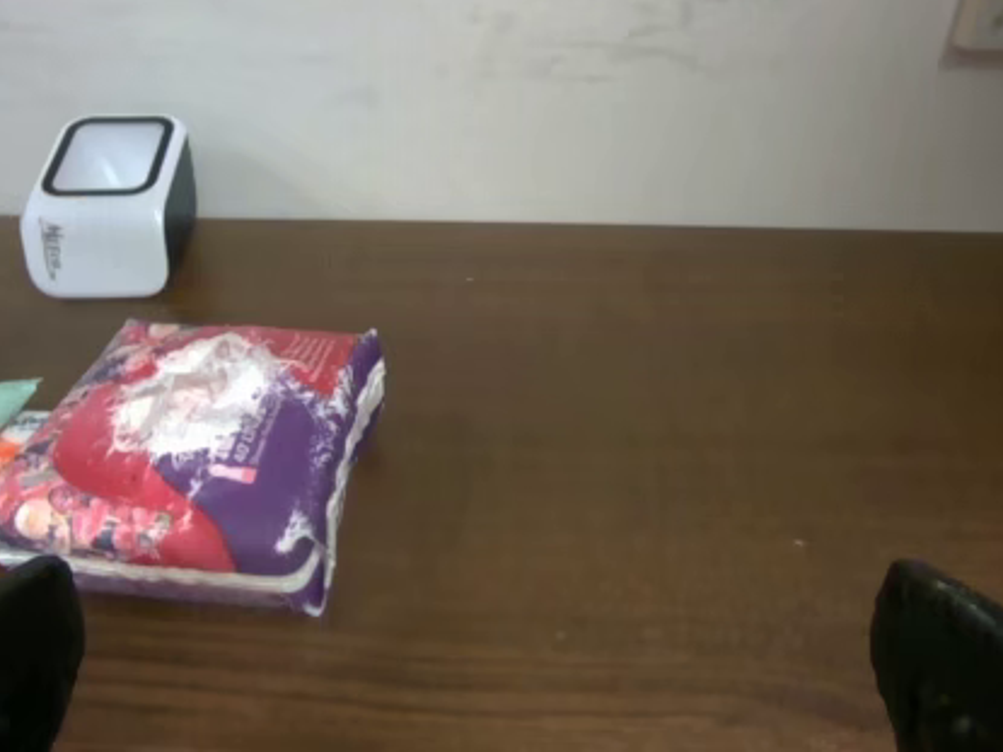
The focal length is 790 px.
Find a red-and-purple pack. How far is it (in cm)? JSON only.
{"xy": [175, 477], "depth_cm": 27.6}
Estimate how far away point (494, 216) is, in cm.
62.4
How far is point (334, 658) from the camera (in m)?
0.280
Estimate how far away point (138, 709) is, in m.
0.262
